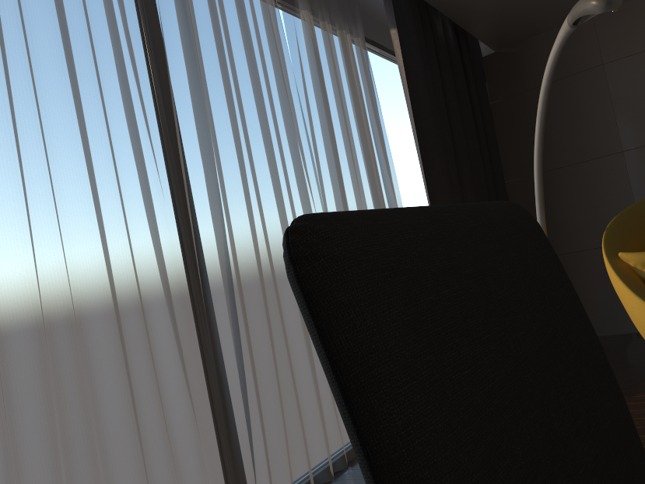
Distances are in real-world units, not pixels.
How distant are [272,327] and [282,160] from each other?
2.70 feet

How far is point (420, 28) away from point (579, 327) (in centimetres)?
415

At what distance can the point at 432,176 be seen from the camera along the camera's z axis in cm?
418

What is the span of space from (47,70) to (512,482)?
2247mm

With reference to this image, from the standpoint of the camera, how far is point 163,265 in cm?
246

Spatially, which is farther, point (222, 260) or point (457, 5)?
point (457, 5)

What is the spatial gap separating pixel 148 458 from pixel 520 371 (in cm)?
213

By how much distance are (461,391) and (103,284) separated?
79.9 inches

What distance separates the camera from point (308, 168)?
3.59m

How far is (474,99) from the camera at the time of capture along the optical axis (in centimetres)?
525

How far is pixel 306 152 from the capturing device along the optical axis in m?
3.60

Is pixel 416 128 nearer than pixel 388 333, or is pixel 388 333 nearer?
pixel 388 333

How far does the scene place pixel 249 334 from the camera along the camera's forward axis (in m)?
2.86

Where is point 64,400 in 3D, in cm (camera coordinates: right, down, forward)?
(-74, 46, 210)

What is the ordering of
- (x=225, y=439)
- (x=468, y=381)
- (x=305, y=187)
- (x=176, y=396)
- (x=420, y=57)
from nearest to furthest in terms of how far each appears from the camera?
(x=468, y=381) → (x=176, y=396) → (x=225, y=439) → (x=305, y=187) → (x=420, y=57)

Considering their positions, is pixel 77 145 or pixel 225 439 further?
pixel 225 439

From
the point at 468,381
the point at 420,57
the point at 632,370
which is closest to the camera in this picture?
the point at 468,381

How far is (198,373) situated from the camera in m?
2.58

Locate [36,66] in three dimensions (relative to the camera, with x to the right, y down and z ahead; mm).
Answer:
(-901, -558, 2273)

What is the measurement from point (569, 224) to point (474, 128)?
1174 millimetres

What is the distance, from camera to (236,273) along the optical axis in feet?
9.42

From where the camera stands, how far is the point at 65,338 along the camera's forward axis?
2123mm

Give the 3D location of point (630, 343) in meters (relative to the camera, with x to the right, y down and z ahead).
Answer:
(2.21, 0.74, 4.74)
